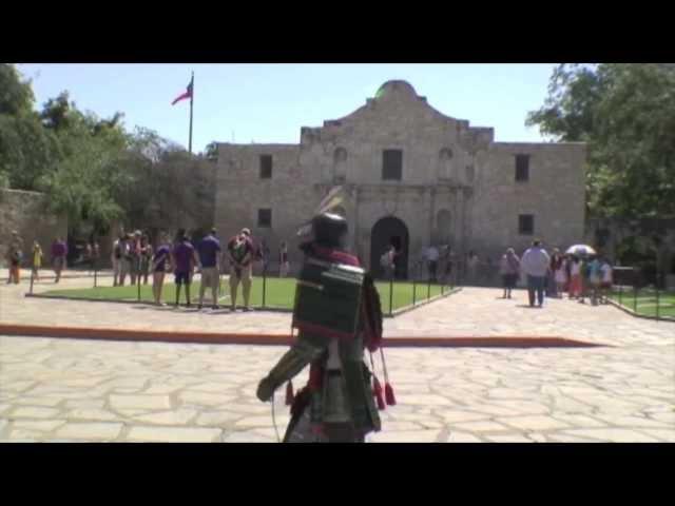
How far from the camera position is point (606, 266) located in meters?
21.6

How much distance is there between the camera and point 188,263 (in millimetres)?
14945

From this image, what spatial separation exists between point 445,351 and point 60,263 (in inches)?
684

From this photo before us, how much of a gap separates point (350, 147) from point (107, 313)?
79.7 ft

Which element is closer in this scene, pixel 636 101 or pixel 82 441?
pixel 82 441

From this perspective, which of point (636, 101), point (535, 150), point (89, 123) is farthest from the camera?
point (89, 123)

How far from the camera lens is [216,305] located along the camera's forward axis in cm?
1537

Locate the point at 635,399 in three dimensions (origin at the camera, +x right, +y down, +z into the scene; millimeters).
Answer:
(3074, 1507, 7480)

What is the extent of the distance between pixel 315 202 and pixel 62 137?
60.0ft

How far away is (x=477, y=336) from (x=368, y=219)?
81.7 ft

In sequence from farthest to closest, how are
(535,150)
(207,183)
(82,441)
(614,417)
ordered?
(207,183) > (535,150) > (614,417) > (82,441)

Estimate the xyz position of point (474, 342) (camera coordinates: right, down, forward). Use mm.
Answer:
(2146, 1400, 11391)

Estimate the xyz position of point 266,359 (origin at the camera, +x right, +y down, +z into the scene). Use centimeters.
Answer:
(-93, 140, 950)

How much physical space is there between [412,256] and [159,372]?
28034 millimetres

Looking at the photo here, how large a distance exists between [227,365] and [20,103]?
32.6 metres

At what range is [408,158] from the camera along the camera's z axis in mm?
36312

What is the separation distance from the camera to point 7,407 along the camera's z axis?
6.42 metres

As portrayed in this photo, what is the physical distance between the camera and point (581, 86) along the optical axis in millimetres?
49375

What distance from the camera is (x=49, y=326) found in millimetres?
11375

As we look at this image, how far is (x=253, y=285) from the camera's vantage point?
24.5 m

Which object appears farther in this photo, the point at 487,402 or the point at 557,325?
the point at 557,325

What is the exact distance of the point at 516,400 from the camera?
24.1 feet

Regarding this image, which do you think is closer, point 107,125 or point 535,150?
point 535,150
